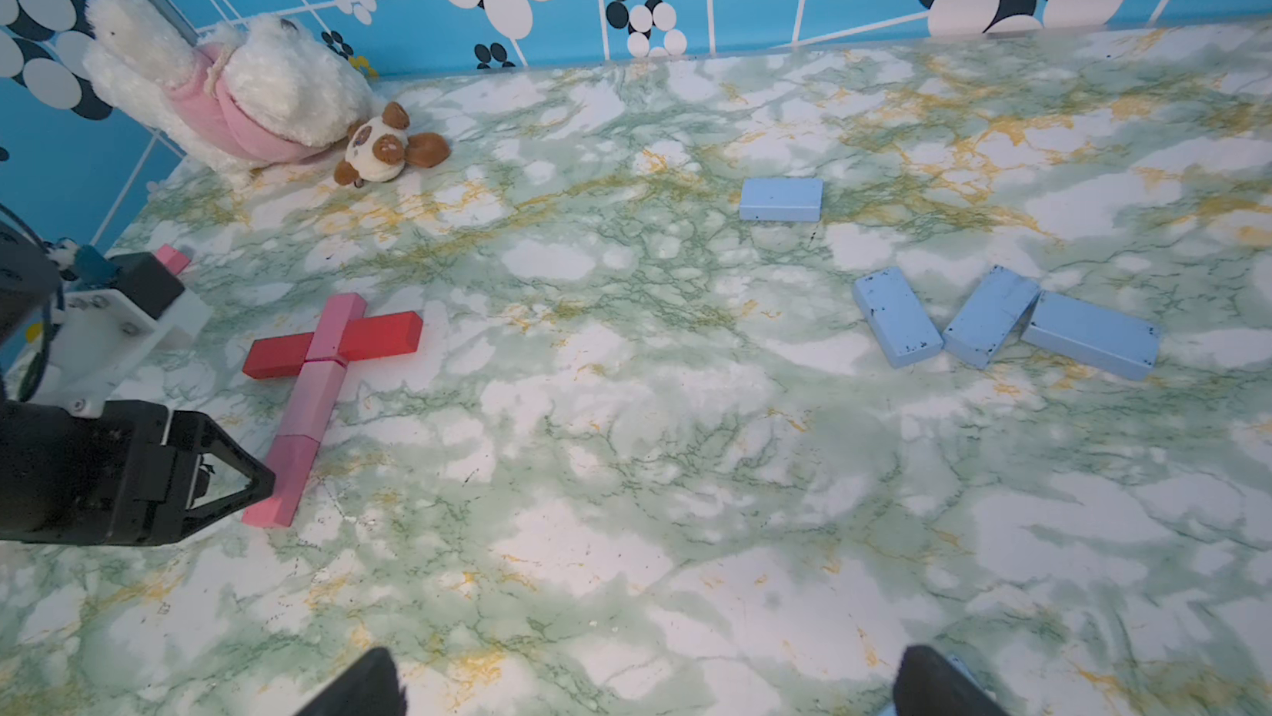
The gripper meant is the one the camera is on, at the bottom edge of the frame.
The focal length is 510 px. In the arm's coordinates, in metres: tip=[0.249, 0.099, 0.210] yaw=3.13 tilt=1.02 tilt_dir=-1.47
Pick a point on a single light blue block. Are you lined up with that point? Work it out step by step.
Single light blue block: at (782, 200)
Where the gripper would land if it went straight down: (706, 703)
Error right in the picture: about 0.077 m
Error up in the picture: about 0.304 m
Picture right, in the arm's axes = (cos(yaw), sin(yaw)) = (cos(3.13), sin(3.13)) = (-1.000, 0.012)
Picture up, in the arm's axes = (-sin(yaw), cos(yaw)) = (-0.012, -1.000)
Move = error right * picture right + error up * picture up = 0.077 * (-1.000, 0.012) + 0.304 * (-0.012, -1.000) = (-0.081, -0.303) m
Goal = tip + move = (0.249, 0.099) + (-0.081, -0.303) = (0.168, -0.204) m
Length of the move = sqrt((-0.081)^2 + (-0.303)^2) = 0.314 m
Lined up (within 0.02 m)? 0.314 >= 0.02, so no
